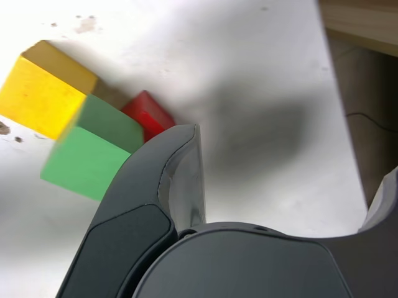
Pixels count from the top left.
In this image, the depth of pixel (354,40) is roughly 538 millimeters.
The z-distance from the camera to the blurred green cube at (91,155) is 126 millimeters.
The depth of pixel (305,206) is 326 millimeters.
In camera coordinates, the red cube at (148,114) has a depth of 165 millimeters.
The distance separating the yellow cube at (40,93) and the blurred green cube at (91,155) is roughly 53 millimeters.
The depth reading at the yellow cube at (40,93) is 140 millimeters.
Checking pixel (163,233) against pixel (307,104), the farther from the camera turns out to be pixel (307,104).
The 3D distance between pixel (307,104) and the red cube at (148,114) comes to 155 millimeters.
